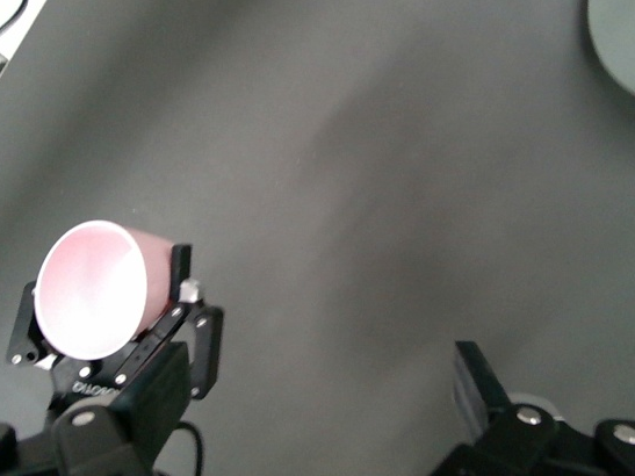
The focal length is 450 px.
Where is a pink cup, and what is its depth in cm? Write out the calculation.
Location: (93, 290)
Edges: (40, 269), (160, 314)
Size in the image = sqrt((160 - 40)**2 + (314 - 269)**2) = 128 px
Actual size ~ 7.7 cm
Depth = focal length * actual size / size in the image = 450 * 7.7 / 128 = 27.1 cm
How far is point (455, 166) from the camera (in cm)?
58.2
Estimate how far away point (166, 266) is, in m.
0.300
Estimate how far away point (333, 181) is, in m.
0.599
